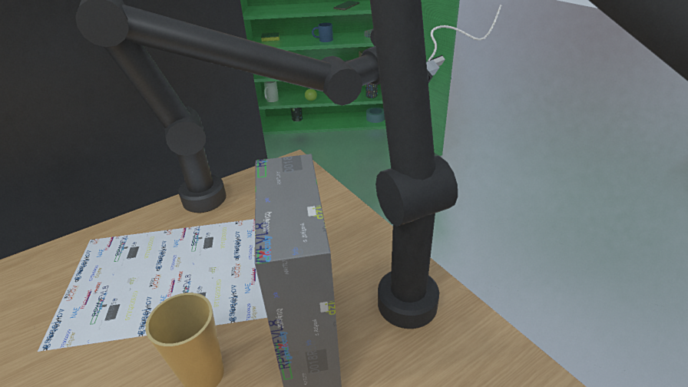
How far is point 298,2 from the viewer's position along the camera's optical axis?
7.508ft

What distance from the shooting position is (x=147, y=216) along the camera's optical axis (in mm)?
759

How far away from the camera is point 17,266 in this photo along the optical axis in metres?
0.672

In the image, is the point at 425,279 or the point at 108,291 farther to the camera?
the point at 108,291

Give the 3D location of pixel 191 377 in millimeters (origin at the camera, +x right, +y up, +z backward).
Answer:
(-164, -198, -466)

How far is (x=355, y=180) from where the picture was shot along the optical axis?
2124mm

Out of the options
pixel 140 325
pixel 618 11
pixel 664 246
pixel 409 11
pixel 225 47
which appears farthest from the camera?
pixel 664 246

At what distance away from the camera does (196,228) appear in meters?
0.726

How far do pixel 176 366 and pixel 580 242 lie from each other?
168.9 centimetres

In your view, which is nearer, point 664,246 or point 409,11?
point 409,11

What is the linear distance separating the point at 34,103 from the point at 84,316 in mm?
456

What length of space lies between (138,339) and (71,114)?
524 mm

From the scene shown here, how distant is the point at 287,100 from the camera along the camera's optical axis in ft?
8.097

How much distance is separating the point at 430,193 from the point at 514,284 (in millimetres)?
1283

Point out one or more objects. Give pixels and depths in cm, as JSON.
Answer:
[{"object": "box", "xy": [296, 272], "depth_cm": 36.5}, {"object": "cup", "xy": [191, 353], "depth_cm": 43.8}]

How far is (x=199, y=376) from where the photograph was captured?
46.9 cm

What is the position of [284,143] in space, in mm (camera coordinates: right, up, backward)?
(-335, 279, -2435)

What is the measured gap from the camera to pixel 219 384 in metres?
0.502
